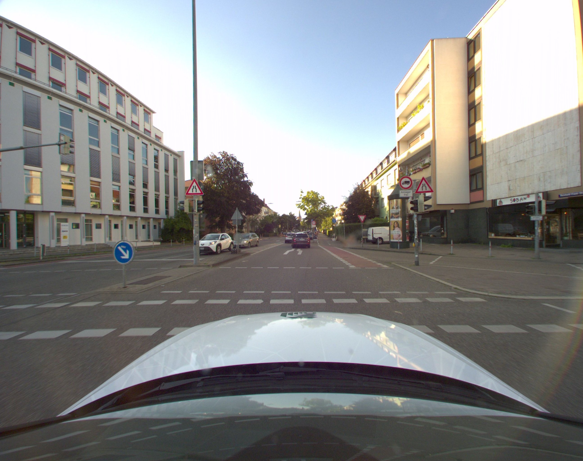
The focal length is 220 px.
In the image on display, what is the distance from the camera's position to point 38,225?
2218 cm

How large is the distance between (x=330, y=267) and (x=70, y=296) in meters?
8.24

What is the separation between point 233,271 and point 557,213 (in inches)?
790

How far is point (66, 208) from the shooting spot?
2297 centimetres

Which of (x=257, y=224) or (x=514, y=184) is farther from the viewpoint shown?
(x=257, y=224)

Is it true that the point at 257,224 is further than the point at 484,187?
Yes

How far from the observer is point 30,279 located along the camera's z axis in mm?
7925

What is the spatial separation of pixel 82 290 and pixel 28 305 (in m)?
1.23

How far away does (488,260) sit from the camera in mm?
11578

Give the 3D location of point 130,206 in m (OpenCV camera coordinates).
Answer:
(-24.14, -3.20, 31.86)

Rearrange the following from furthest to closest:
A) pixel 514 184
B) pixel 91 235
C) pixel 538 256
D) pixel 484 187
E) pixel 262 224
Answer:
1. pixel 262 224
2. pixel 91 235
3. pixel 484 187
4. pixel 514 184
5. pixel 538 256

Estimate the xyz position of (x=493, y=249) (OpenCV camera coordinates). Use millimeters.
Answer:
(13695, 1410, 15074)

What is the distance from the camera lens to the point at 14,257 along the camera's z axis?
19.0 metres

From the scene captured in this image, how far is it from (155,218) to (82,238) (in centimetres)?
1254

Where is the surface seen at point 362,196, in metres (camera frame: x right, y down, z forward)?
(11.17, -5.46, 36.49)

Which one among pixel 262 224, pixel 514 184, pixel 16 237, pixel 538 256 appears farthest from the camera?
pixel 262 224

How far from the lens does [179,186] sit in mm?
40724

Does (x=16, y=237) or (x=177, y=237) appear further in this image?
(x=177, y=237)

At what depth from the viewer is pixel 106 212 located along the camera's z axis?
26504mm

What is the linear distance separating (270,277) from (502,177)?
62.3ft

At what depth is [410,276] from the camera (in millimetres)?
7527

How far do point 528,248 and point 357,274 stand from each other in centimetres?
1457

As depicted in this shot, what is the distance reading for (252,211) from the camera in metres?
44.3
